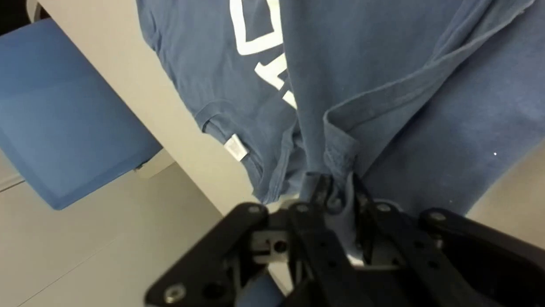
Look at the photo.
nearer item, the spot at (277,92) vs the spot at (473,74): spot at (473,74)
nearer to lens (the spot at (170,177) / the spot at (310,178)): spot at (310,178)
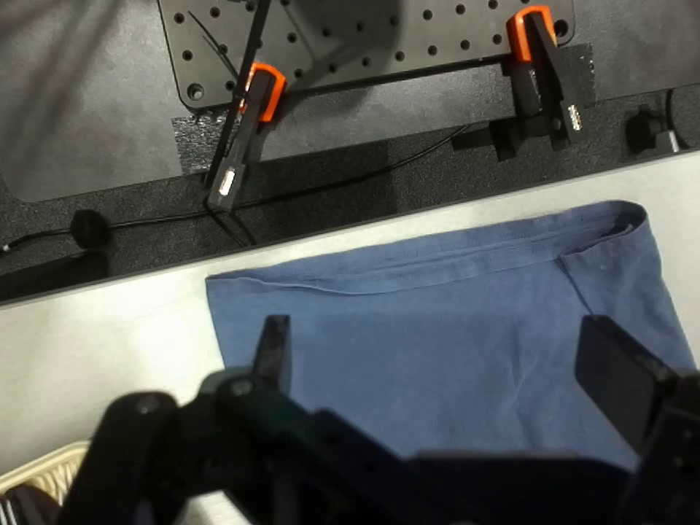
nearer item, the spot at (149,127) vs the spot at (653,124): spot at (149,127)
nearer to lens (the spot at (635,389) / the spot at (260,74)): spot at (635,389)
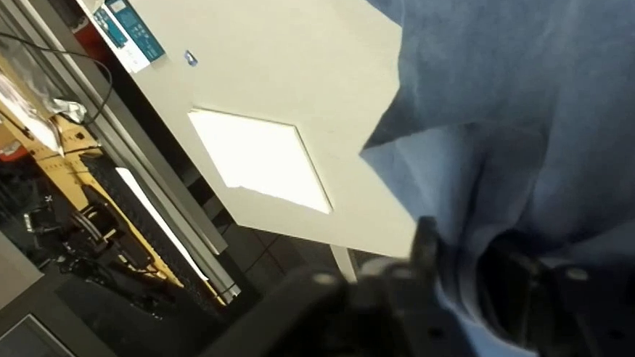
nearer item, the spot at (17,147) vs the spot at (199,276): spot at (199,276)
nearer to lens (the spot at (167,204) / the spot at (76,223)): spot at (167,204)
